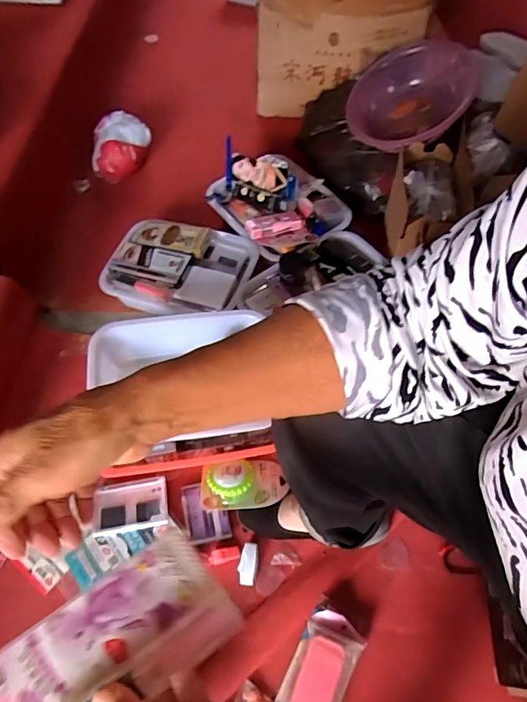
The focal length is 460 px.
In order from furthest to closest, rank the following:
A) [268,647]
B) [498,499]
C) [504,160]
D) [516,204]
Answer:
[504,160] → [268,647] → [498,499] → [516,204]

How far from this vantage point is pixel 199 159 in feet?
4.522

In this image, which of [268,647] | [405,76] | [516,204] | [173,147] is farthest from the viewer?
[173,147]

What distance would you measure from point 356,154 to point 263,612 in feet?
3.025

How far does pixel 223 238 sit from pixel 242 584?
26.03 inches

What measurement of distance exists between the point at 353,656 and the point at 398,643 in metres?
0.078

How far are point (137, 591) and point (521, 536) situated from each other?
24.1 centimetres

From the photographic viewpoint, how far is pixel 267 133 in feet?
4.325

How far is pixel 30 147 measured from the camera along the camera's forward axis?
1.147m

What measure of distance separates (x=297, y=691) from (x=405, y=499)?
35.9cm

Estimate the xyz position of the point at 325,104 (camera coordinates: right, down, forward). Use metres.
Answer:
(0.130, -0.524, 1.139)

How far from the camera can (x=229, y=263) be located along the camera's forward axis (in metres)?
0.962

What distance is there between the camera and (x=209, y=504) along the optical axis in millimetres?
715

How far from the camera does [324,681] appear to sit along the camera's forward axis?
0.567 metres

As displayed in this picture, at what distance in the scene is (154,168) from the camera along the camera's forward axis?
130.2 centimetres

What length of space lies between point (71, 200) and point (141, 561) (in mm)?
1178

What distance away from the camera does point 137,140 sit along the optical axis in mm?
1207

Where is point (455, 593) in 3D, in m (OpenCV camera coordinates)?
(0.288, 0.375, 0.664)

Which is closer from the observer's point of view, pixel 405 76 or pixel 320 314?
pixel 320 314

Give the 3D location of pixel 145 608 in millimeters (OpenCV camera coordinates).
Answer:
(-77, 169, 272)

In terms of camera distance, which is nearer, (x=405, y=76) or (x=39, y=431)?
(x=39, y=431)

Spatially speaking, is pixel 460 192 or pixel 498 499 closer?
pixel 498 499

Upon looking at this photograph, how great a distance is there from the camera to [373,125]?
42.36 inches
